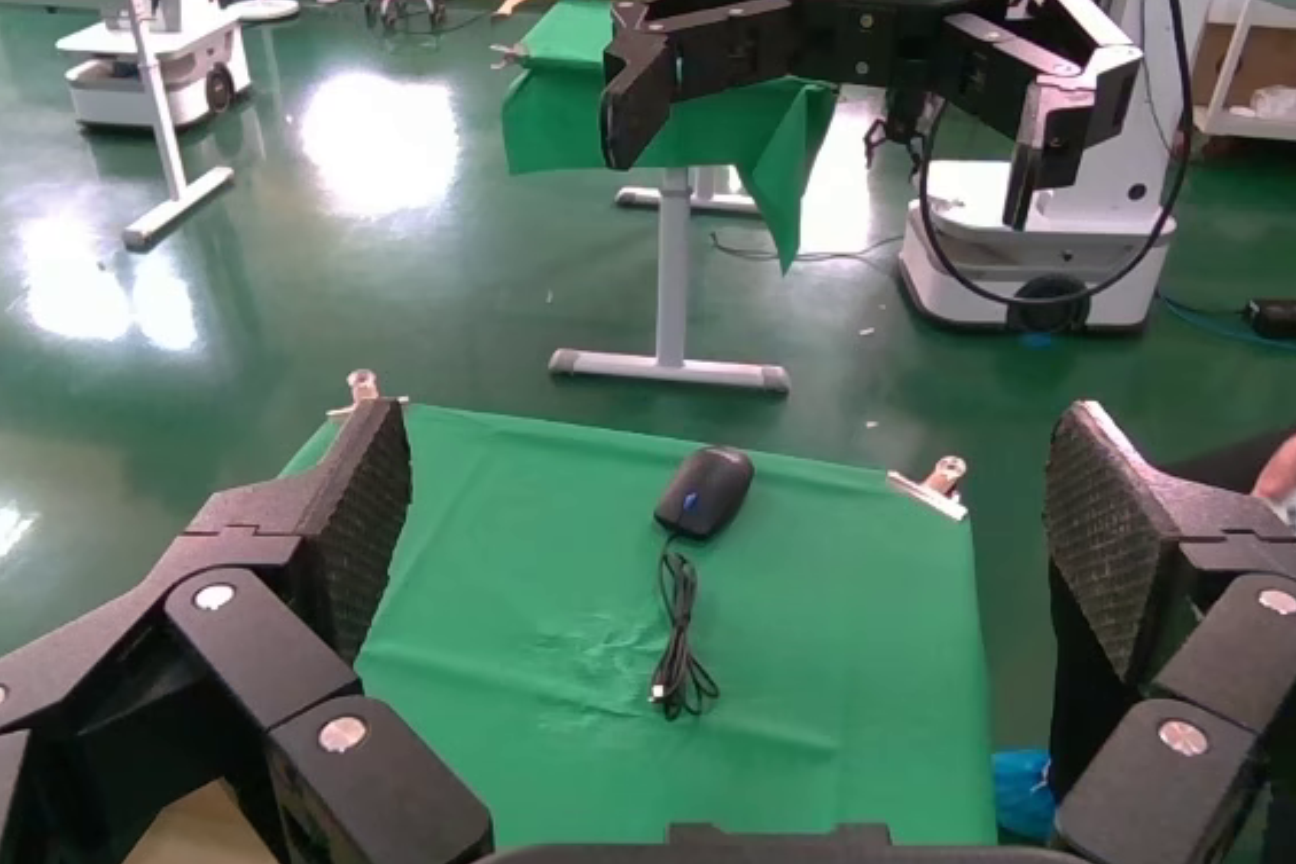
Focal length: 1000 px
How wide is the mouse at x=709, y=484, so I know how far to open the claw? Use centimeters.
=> Best guess: 6.2 centimeters.
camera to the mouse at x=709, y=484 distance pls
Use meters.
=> Around 0.846 meters.
